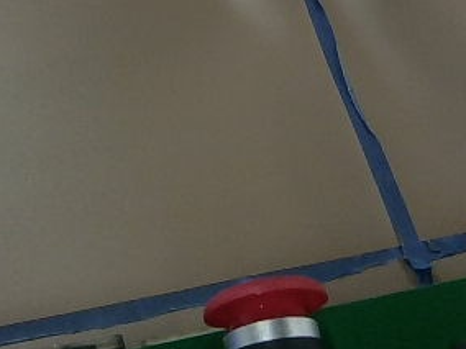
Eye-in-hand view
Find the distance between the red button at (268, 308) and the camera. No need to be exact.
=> about 0.24 meters
